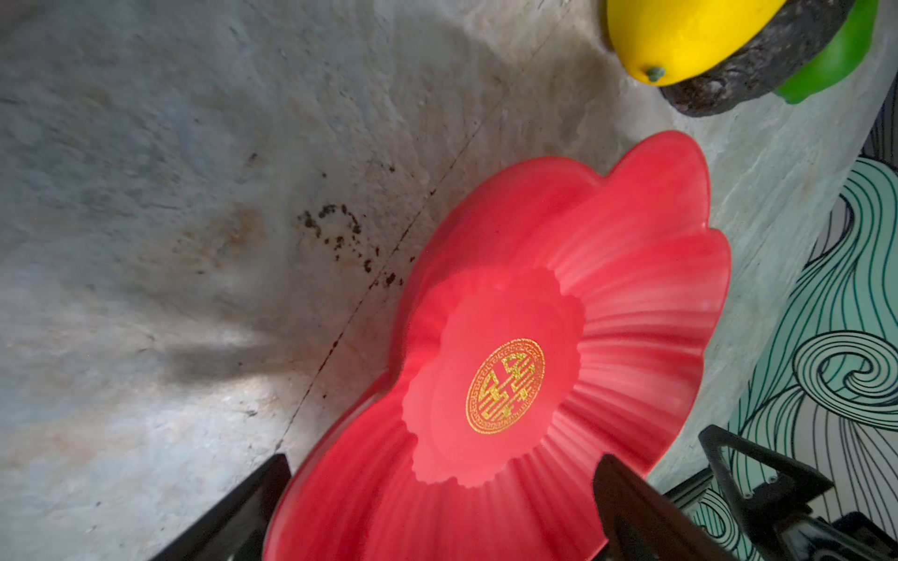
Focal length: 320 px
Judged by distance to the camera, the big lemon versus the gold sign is closer.
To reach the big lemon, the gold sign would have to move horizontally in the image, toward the right.
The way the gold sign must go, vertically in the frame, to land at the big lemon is up.
